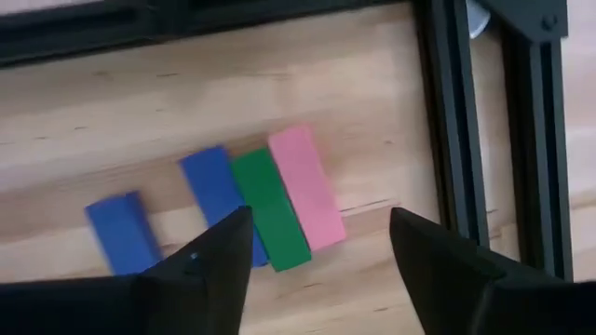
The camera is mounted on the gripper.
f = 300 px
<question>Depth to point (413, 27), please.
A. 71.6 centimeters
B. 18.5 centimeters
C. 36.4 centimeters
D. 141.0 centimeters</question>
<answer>B</answer>
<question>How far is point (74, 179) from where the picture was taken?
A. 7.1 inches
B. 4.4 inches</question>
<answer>A</answer>
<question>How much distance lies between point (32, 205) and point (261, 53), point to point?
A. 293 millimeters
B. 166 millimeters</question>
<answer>B</answer>
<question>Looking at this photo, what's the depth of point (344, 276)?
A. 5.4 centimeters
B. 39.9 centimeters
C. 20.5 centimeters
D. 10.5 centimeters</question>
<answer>C</answer>
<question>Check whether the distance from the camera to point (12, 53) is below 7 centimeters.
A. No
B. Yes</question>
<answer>A</answer>
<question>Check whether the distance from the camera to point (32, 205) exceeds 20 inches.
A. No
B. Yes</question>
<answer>A</answer>
